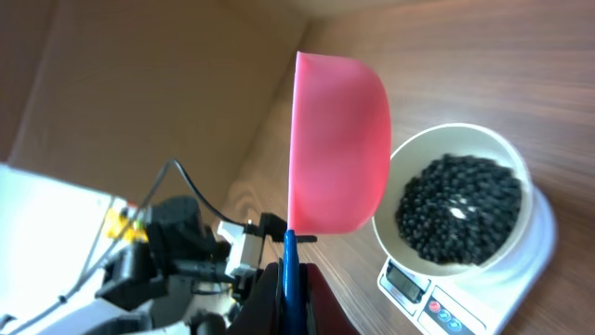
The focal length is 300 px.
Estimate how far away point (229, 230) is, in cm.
36.4
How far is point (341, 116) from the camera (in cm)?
10.8
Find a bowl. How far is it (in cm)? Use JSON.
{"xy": [456, 139], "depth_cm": 35.1}
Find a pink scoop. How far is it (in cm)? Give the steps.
Pixel: (339, 156)
Endpoints: (291, 142), (390, 148)
Size in the image = √((390 − 291)² + (148 − 142)²) = 99 px
True size ≈ 3.8 cm
Depth = focal length × true size ÷ size in the image = 300 × 3.8 ÷ 99 = 11.5 cm
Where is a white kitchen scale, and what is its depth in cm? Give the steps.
Pixel: (466, 306)
Endpoints: (405, 314), (554, 242)
Size in the image = √((554 − 405)² + (314 − 242)²) = 165 px
True size ≈ 18.8 cm
Depth = focal length × true size ÷ size in the image = 300 × 18.8 ÷ 165 = 34.2 cm
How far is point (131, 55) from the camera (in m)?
0.812
